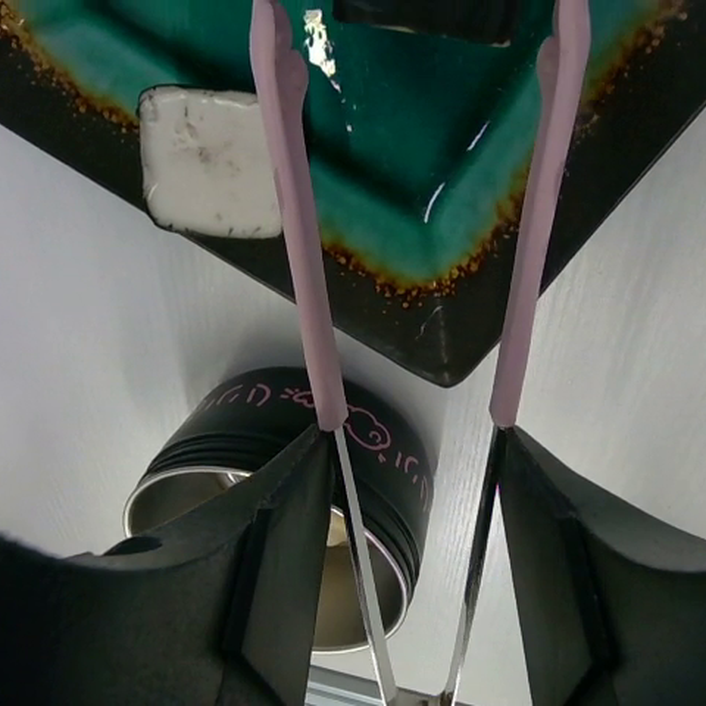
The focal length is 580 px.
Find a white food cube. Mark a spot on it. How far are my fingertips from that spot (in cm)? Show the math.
Where the fingertips would meet: pixel (415, 434), depth ≈ 14.9 cm
White food cube: pixel (212, 163), depth ≈ 15.9 cm
Ahead = object depth - fingertip depth = 15.9 - 14.9 = 1.0 cm
Right of the fingertips ≈ -5.7 cm
Down from the fingertips ≈ -7.4 cm
Total distance = sqrt(ahead^2 + right^2 + down^2) = sqrt(1.0^2 + (-5.7)^2 + (-7.4)^2) = 9.4 cm
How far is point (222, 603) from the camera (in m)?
0.07
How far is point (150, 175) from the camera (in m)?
0.16
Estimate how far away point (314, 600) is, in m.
0.12
